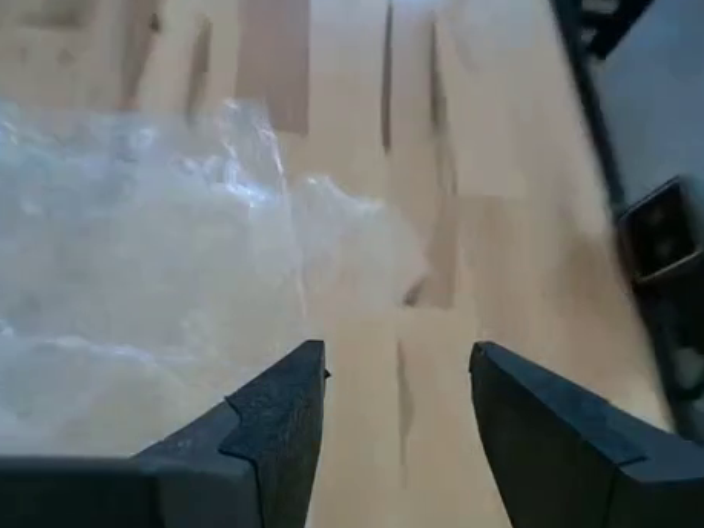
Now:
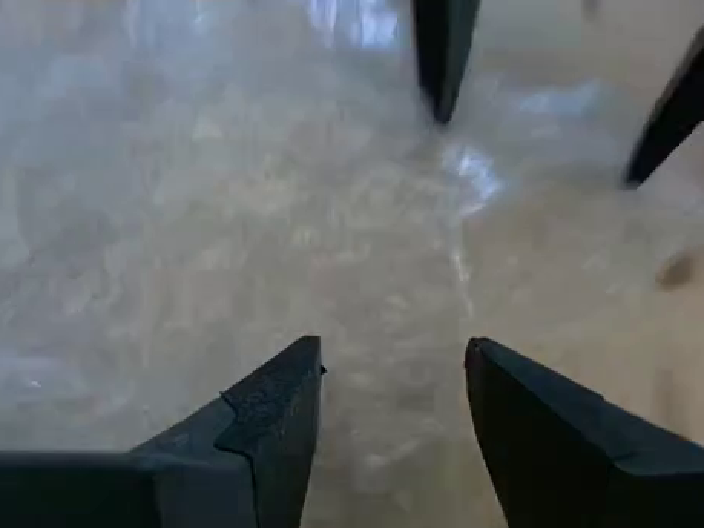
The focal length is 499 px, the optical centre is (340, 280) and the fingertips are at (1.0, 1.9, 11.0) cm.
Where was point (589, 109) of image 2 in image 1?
[377, 212]
